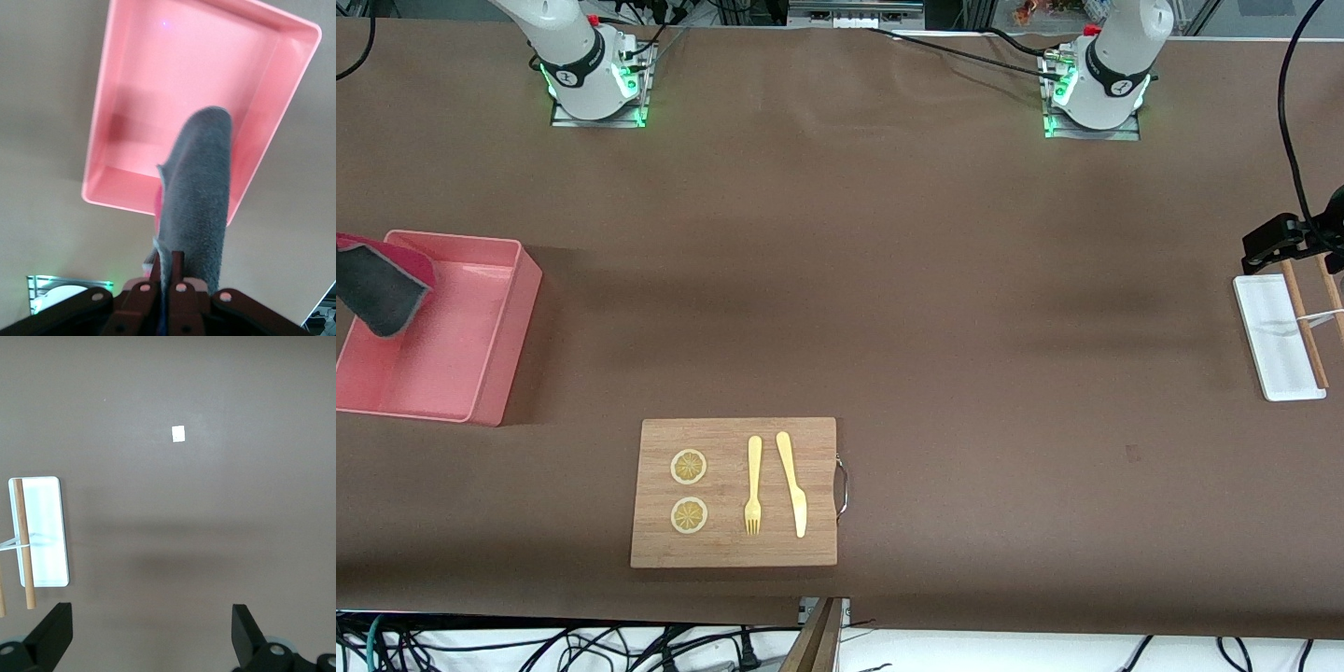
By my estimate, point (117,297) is 0.12 meters from the camera.
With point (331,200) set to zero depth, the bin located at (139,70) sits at -0.13 meters.
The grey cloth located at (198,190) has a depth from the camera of 0.18 meters.
